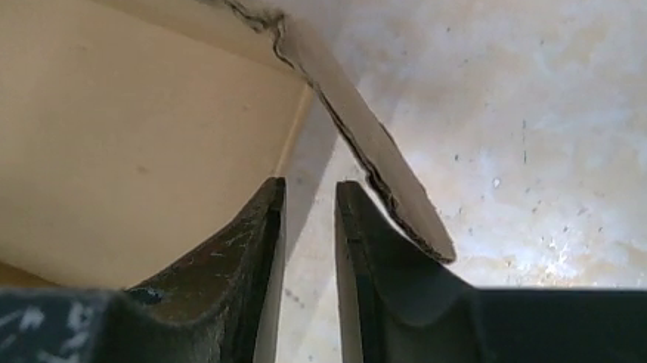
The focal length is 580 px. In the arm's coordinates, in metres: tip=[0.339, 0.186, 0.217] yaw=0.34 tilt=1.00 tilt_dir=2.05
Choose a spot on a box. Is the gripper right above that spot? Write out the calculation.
Box: at (71, 106)
Where the gripper would land: (381, 184)
Error right in the picture ≈ -0.199 m
Error up in the picture ≈ 0.049 m
Picture right, in the arm's axes = (cos(yaw), sin(yaw)) = (cos(0.34), sin(0.34)) = (0.943, 0.333)
Picture up, in the arm's axes = (-sin(yaw), cos(yaw)) = (-0.333, 0.943)
Move = error right × picture right + error up × picture up = -0.199 × (0.943, 0.333) + 0.049 × (-0.333, 0.943) = (-0.204, -0.020) m
New position = tip + move = (0.339, 0.186) + (-0.204, -0.020) = (0.135, 0.166) m
Length of the move = √((-0.204)² + (-0.020)²) = 0.205 m
Lined up (within 0.02 m)? 0.205 ≥ 0.02, so no
